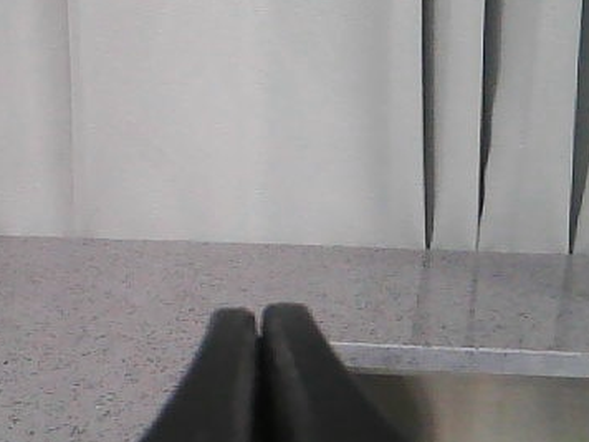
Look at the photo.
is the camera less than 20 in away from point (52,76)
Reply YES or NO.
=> NO.
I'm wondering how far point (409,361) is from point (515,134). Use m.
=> It's about 0.222 m.
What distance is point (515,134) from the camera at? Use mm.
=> That's 619 mm.
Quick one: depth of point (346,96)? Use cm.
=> Maybe 61.3 cm.
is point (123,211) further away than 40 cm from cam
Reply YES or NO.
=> YES.
